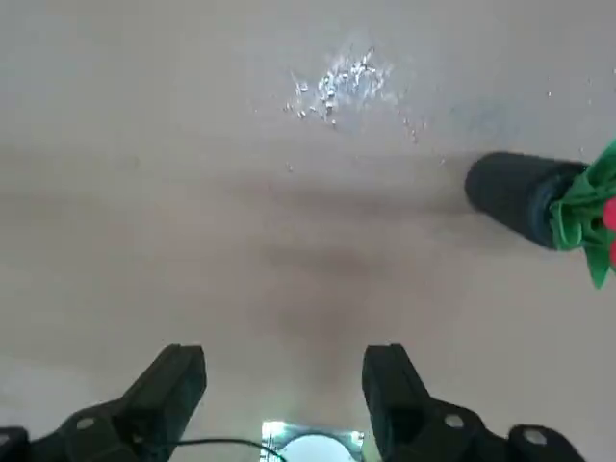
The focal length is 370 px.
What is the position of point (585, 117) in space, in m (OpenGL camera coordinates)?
(0.401, 0.171, -0.539)

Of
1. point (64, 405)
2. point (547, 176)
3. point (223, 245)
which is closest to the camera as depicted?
point (547, 176)

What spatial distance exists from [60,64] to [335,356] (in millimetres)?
647

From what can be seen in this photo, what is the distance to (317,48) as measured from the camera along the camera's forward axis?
1.742ft

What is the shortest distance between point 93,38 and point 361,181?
1.475 ft

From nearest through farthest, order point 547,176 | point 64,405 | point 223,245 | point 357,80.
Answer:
point 547,176 < point 357,80 < point 223,245 < point 64,405

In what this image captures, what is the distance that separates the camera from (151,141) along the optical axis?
580mm

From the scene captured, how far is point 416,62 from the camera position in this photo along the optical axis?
0.529 meters

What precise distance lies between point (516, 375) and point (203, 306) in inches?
22.71

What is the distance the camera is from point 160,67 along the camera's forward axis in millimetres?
549

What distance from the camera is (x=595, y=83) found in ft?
1.725

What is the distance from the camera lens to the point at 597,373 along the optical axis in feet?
2.163

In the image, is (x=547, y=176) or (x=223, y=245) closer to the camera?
(x=547, y=176)

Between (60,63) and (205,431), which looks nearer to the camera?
(60,63)

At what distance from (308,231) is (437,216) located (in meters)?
0.207

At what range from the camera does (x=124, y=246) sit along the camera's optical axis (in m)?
0.632

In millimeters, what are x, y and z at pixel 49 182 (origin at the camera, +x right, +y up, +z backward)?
(-430, 87, -607)

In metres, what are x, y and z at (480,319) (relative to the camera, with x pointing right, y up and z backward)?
(0.293, -0.145, -0.639)

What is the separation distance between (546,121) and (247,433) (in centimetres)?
75.9

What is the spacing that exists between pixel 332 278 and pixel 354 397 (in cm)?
24.6

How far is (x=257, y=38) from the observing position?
0.531 metres

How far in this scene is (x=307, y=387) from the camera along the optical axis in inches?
27.43

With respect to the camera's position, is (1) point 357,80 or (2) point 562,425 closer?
(1) point 357,80
